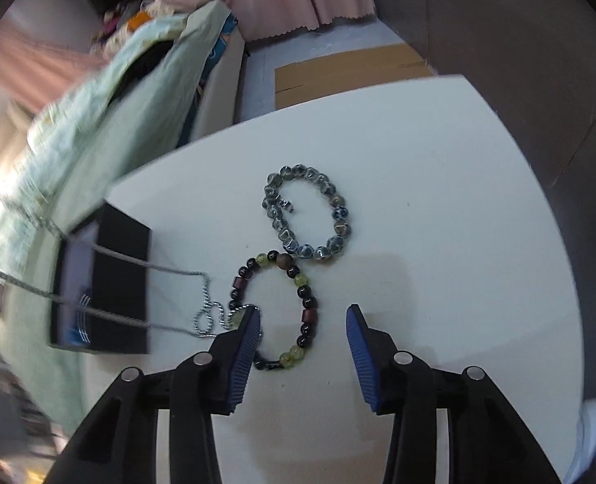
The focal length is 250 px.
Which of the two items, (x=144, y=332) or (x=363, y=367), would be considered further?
(x=144, y=332)

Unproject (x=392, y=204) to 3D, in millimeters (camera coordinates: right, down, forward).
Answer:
(59, -24, 149)

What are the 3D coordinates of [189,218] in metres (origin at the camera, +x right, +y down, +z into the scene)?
(-0.093, -0.021, 0.201)

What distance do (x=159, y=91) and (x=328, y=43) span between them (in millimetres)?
1071

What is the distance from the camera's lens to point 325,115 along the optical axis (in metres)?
0.20

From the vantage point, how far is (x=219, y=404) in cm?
6.0

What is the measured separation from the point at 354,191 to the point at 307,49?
4.476ft

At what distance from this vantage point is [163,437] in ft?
0.44

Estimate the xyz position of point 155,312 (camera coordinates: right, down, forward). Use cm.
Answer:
(-11.8, 5.8, 17.8)

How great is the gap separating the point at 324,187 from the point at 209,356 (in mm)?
123

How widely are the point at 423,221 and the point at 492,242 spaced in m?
0.05

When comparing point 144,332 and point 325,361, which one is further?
point 144,332

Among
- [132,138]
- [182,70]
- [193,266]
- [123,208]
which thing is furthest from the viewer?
[182,70]

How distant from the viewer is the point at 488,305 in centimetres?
10.8

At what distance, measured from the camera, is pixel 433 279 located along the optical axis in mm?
126

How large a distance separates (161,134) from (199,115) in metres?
0.22

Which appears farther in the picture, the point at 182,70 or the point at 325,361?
the point at 182,70

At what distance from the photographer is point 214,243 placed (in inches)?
7.17

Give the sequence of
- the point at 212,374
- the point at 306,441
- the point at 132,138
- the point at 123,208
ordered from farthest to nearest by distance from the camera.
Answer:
the point at 132,138, the point at 123,208, the point at 306,441, the point at 212,374

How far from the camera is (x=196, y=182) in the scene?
0.705ft

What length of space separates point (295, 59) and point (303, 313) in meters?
1.34

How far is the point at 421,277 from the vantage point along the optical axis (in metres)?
0.13

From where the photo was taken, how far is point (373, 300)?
0.13m
